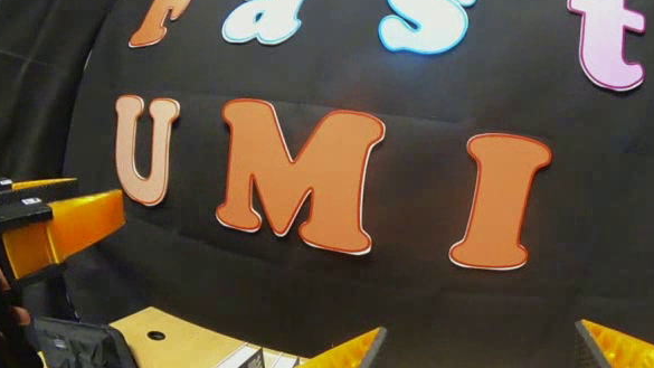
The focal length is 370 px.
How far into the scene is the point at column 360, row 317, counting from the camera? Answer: 753 mm
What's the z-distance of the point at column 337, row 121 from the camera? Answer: 693 mm
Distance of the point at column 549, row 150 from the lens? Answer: 572 mm
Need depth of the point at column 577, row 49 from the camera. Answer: 531 mm
